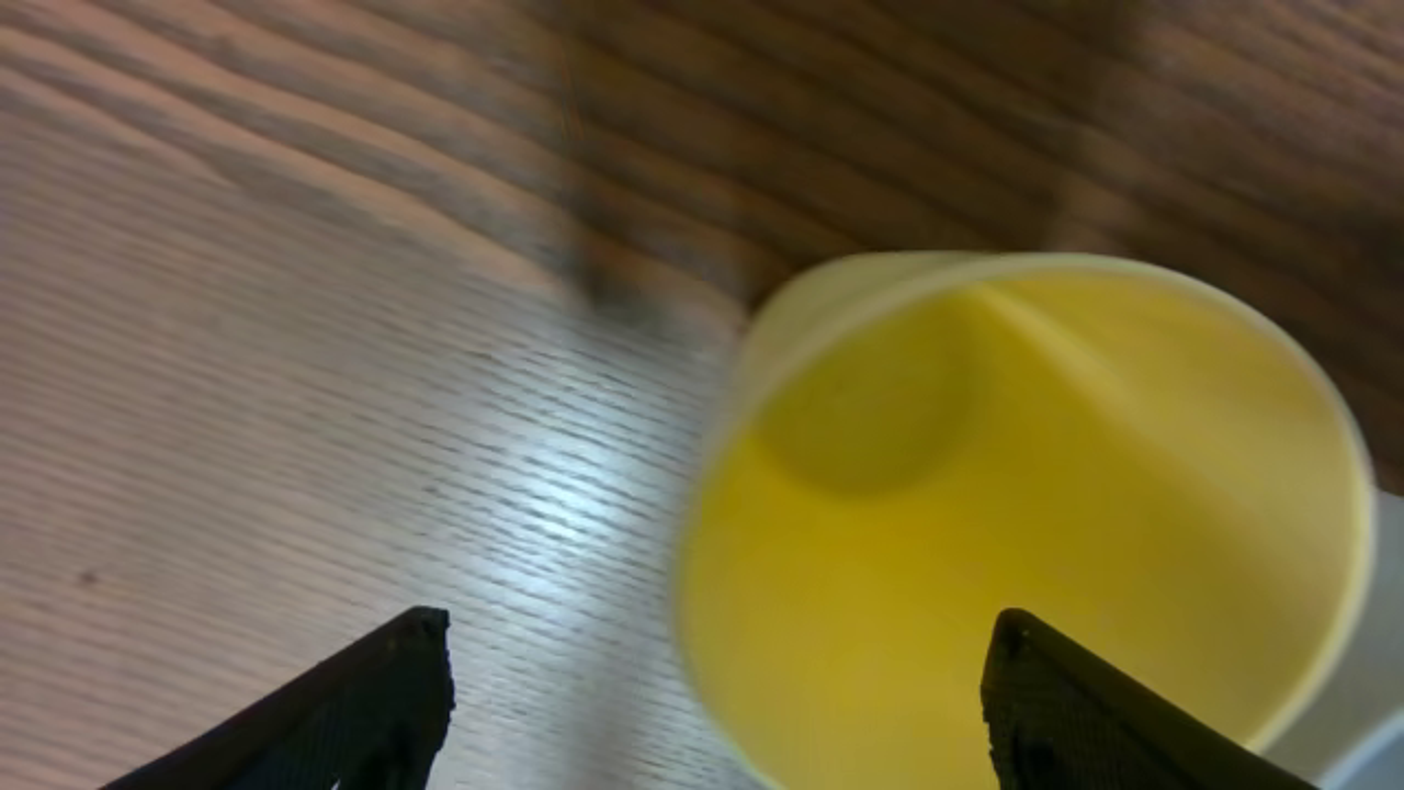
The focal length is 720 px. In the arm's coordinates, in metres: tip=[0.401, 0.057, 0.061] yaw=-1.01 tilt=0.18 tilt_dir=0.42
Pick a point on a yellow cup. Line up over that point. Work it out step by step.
Yellow cup: pixel (1032, 505)
Going straight down, the gripper lands at: (695, 459)
Offset right in the picture ≈ 0.059 m
Offset up in the picture ≈ 0.006 m, after correcting for the viewing angle (in raw pixels, the point is below the landing spot)
Picture right, in the arm's axes = (cos(yaw), sin(yaw)) = (cos(-1.01), sin(-1.01)) = (0.532, -0.847)
Picture up, in the arm's axes = (-sin(yaw), cos(yaw)) = (0.847, 0.532)
Move = offset right × picture right + offset up × picture up = 0.059 × (0.532, -0.847) + 0.006 × (0.847, 0.532) = (0.036, -0.047) m
New position = tip + move = (0.401, 0.057) + (0.036, -0.047) = (0.437, 0.010) m
Distance to move = √(0.036² + (-0.047)²) = 0.059 m
Lined up before the move (within 0.02 m)? 0.059 ≥ 0.02, so no
